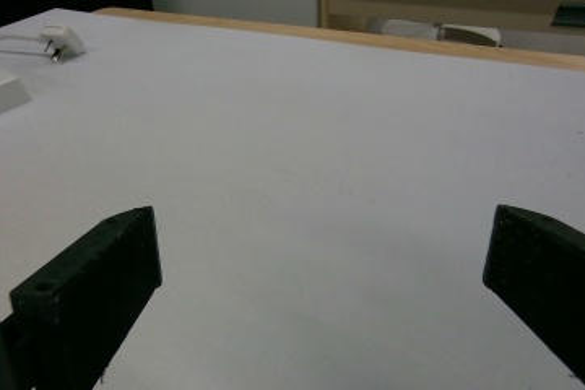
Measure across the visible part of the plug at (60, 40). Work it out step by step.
Actual size ≈ 3.5 cm
Edges: (47, 45), (75, 36)
Size in pixels = √((75 - 47)² + (45 - 36)²) = 29 px
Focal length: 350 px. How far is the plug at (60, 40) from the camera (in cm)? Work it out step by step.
Depth = focal length × actual size / size in pixels = 350 × 3.5 / 29 = 42.2 cm
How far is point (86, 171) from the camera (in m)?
0.255
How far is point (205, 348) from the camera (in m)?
0.153
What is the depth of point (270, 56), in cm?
38.9
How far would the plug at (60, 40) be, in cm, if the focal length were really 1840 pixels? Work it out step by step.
Depth = focal length × actual size / size in pixels = 1840 × 3.5 / 29 = 222.1 cm
